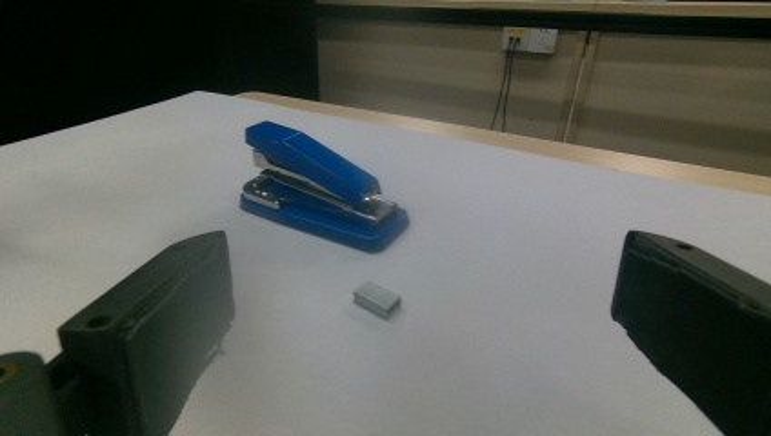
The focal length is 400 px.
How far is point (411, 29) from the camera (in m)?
1.461
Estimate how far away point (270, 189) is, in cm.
30.3
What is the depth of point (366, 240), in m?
0.261
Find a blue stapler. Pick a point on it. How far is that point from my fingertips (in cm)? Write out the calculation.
Where the fingertips would meet: at (416, 240), depth ~ 11.2 cm
Blue stapler: at (311, 191), depth ~ 28.7 cm
Forward = object depth - fingertip depth = 28.7 - 11.2 = 17.5 cm
Right of the fingertips ~ -6.2 cm
Down from the fingertips ~ -2.5 cm
Total distance = sqrt(forward**2 + right**2 + down**2) = sqrt(17.5**2 + (-6.2)**2 + (-2.5)**2) = 18.7 cm
